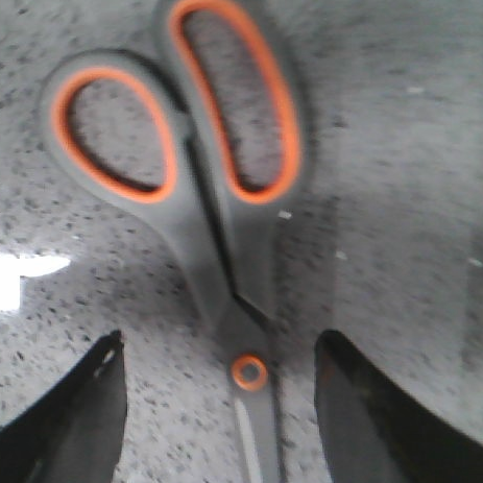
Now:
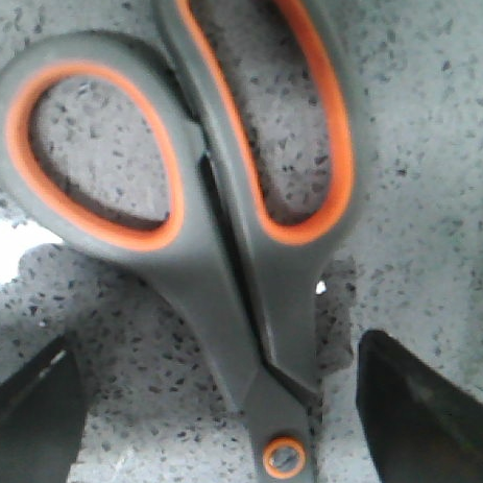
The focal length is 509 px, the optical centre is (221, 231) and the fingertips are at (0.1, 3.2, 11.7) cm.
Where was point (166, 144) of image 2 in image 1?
[162, 127]
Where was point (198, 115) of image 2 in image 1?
[186, 108]
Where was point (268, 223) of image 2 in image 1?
[237, 188]
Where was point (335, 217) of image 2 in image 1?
[285, 184]
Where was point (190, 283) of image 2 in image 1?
[179, 227]
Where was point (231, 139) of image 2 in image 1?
[209, 124]
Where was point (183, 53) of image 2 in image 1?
[175, 64]
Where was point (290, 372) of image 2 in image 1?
[253, 303]
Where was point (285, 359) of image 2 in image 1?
[249, 292]
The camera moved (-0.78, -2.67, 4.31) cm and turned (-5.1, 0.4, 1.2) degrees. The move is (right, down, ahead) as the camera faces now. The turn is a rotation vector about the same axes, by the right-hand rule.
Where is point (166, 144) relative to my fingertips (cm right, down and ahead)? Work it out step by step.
Same point in image 1: (162, 127)
Lens distortion: small
Corrected for the turn = (162, 127) rotated by (5.1, -0.4, -1.2) degrees = (154, 80)
Shift in y = 80 − 144 = -64 px
Pixels from centre = 80 − 231 = -151 px
Depth = (focal length × move down − pixels from centre × move ahead) / shift = (509 × (-2.67) − (-151) × 4.31) / (-64) = (-1359.03 − (-650.81)) / (-64) = -708.22 / (-64) = 11.1 cm
Right of the camera = (x − centre x) × depth / focal length = (166 − 221) × 11.1 / 509 = -1.2 cm
Down from the camera = (y − centre y) × depth / focal length = (144 − 231) × 11.1 / 509 = -1.9 cm
From the fingertips = (right, down, depth) − fingertips = (-1.2, -1.9, 11.1) − (0.1, 3.2, 11.7) = (-1.3, -5.1, -0.6) cm
Between the fingers? no
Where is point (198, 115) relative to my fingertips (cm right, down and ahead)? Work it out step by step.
Same point in image 1: (186, 108)
Lens distortion: small
Corrected for the turn = (186, 108) rotated by (5.1, -0.4, -1.2) degrees = (178, 60)
Shift in y = 60 − 115 = -55 px
Pixels from centre = 60 − 231 = -171 px
Depth = (focal length × move down − pixels from centre × move ahead) / shift = (509 × (-2.67) − (-171) × 4.31) / (-55) = (-1359.03 − (-737.01)) / (-55) = -622.02 / (-55) = 11.3 cm
Right of the camera = (x − centre x) × depth / focal length = (198 − 221) × 11.3 / 509 = -0.5 cm
Down from the camera = (y − centre y) × depth / focal length = (115 − 231) × 11.3 / 509 = -2.6 cm
From the fingertips = (right, down, depth) − fingertips = (-0.5, -2.6, 11.3) − (0.1, 3.2, 11.7) = (-0.6, -5.8, -0.4) cm
Between the fingers? no
